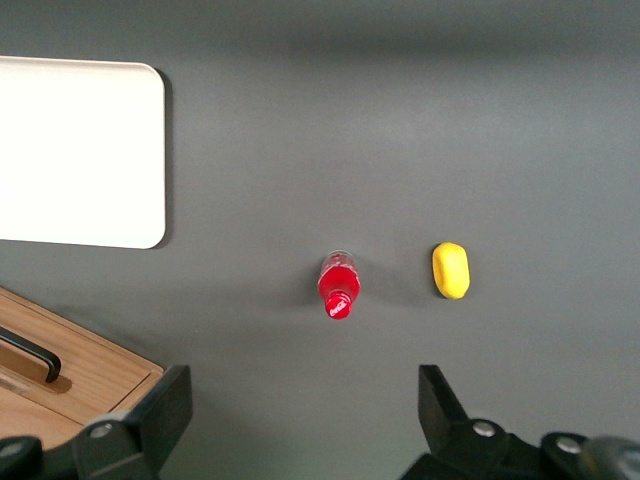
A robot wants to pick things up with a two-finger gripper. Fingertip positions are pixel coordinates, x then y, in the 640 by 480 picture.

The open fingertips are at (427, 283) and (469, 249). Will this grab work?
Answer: Yes

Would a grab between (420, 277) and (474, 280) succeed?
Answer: Yes

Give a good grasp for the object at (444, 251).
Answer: [[426, 271], [470, 266]]

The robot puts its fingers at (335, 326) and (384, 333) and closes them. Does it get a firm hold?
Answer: No

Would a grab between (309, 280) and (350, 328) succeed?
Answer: Yes

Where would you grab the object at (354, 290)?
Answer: [[310, 291], [366, 302]]

